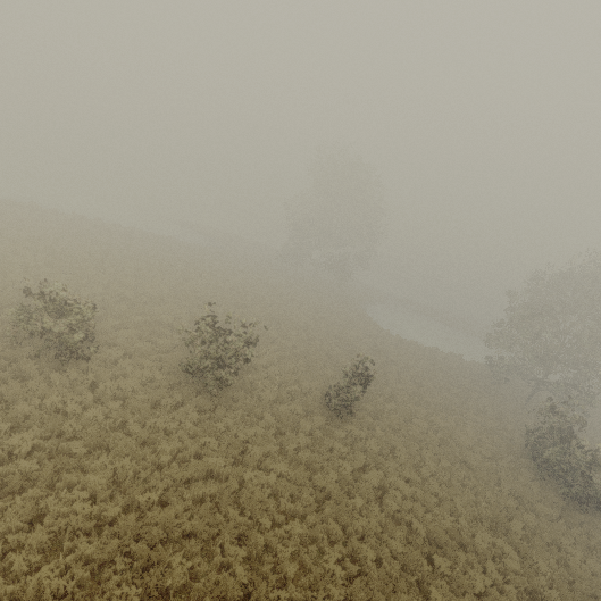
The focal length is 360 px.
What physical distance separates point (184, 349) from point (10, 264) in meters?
11.6

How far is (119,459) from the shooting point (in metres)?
11.1

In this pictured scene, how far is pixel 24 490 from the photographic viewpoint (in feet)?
31.4

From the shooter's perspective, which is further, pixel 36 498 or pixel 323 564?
pixel 323 564

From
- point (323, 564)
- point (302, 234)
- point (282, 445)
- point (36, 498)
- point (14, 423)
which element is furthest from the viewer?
point (302, 234)

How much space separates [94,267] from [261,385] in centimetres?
1513

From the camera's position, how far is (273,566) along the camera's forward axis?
984 centimetres

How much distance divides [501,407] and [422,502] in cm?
1915

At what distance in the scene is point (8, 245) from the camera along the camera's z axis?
2291cm

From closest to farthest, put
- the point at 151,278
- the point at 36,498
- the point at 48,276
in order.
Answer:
1. the point at 36,498
2. the point at 48,276
3. the point at 151,278

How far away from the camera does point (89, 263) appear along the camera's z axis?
26.1 metres

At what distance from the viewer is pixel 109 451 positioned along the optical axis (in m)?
11.7

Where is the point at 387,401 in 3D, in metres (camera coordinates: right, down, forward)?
(5.45, 6.26, 22.03)

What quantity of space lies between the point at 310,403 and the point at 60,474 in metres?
10.4

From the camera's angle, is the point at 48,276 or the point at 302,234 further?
the point at 302,234

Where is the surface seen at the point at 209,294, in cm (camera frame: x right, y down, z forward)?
(-711, -41, 2923)

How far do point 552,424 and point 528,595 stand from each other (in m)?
11.1

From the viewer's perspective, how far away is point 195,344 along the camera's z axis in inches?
576

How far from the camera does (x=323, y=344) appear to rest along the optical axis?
27.4 m

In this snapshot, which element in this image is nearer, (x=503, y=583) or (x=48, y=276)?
(x=503, y=583)
